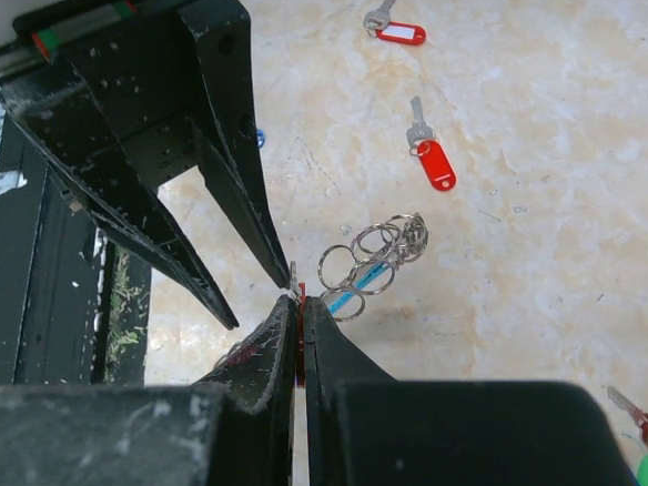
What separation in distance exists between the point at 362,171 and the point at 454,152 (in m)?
0.082

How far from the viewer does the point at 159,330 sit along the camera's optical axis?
1.136ft

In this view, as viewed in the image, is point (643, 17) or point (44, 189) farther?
point (643, 17)

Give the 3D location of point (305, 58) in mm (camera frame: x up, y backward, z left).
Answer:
(178, -418, 18)

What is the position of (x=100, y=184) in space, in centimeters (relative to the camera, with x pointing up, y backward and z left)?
(1.9, -13.9, 7.3)

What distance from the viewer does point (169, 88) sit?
0.501 feet

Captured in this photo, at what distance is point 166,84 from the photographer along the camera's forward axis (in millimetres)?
152

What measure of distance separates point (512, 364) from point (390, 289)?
0.107m

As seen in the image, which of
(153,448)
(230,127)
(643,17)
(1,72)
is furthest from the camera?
(643,17)

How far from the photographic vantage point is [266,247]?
0.622 feet

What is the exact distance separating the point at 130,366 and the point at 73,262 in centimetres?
10.1

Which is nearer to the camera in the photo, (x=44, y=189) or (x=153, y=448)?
(x=153, y=448)

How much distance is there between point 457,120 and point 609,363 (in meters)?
0.230

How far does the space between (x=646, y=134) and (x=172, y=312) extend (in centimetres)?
43.0

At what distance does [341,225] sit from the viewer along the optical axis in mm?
366

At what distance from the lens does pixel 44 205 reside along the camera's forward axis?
1.237 feet

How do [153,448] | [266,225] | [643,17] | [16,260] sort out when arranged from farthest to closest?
[643,17] > [16,260] > [266,225] > [153,448]

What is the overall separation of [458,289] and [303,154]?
0.175 meters

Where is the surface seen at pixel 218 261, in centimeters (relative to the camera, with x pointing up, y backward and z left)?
(-1.5, -36.1, 8.8)

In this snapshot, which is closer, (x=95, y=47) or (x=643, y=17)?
(x=95, y=47)

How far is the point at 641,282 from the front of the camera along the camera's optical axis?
0.341 metres

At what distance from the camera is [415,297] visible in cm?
34.5

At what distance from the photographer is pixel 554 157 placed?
0.376m
